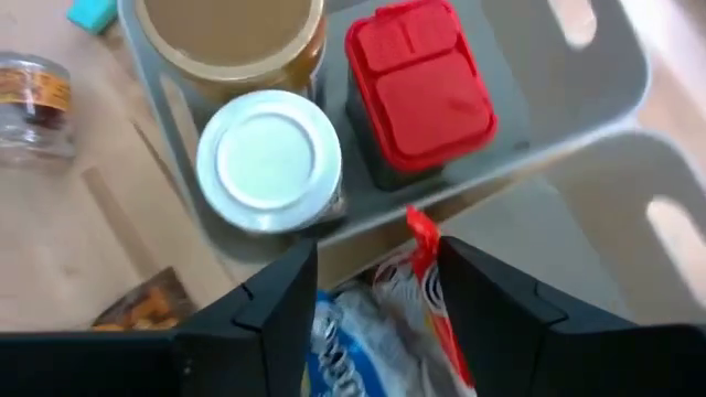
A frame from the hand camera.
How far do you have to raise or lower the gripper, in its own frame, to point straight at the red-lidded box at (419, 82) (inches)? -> up by 1.9
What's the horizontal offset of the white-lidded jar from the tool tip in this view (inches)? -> left by 1.4
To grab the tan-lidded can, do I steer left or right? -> left
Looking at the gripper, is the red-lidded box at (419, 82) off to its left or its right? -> right
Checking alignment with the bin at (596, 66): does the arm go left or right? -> right
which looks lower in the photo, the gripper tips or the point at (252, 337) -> The point at (252, 337)
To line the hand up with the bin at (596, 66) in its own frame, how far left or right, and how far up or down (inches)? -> right by 4.1; up by 2.1
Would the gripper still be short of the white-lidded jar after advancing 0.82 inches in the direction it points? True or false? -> False
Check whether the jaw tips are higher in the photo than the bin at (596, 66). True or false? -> False
